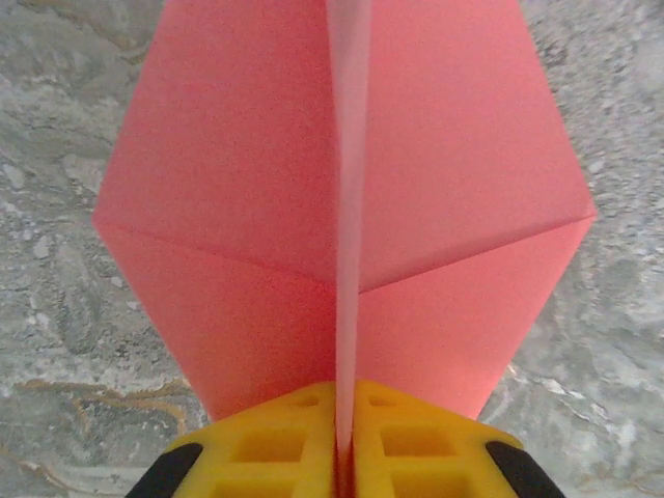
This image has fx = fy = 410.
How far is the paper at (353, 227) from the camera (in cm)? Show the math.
Physical span: about 9.1 cm
Edge pixels: (97, 227), (587, 227)
Apparent span = 587 - 97 = 490 px
Distance = focal length * physical span / apparent span = 410 * 9.1 / 490 = 7.6 cm
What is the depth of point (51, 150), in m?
0.09
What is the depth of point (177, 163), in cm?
7.2
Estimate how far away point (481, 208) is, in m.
0.07
